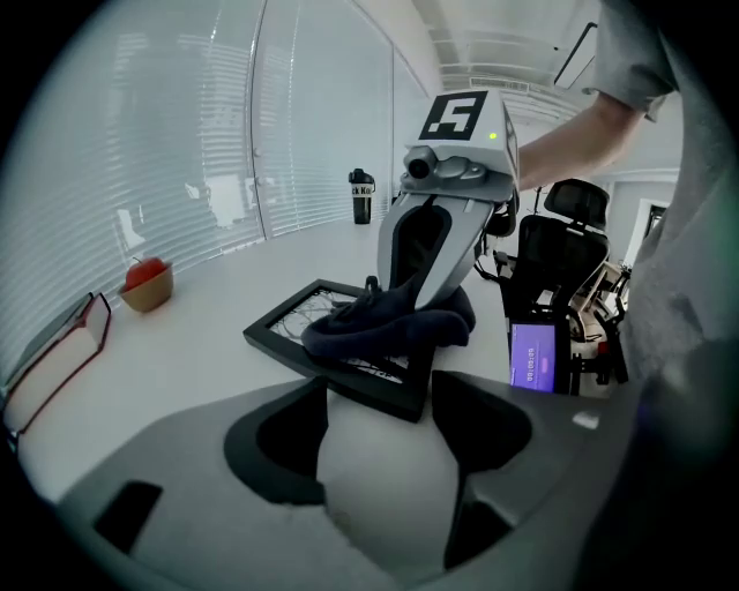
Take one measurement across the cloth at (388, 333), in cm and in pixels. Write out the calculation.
Physical size ≈ 4.4 cm
Opposite edges: (382, 292), (392, 356)
Size in pixels = sqrt((392 - 382)^2 + (356 - 292)^2) = 65 px
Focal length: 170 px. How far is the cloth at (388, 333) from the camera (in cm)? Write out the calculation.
Distance = focal length * physical size / size in pixels = 170 * 4.4 / 65 = 11.5 cm
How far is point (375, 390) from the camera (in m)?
0.100
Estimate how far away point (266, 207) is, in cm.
52.5
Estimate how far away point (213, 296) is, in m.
0.220
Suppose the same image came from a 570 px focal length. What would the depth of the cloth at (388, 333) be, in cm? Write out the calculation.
Distance = focal length * physical size / size in pixels = 570 * 4.4 / 65 = 38.6 cm
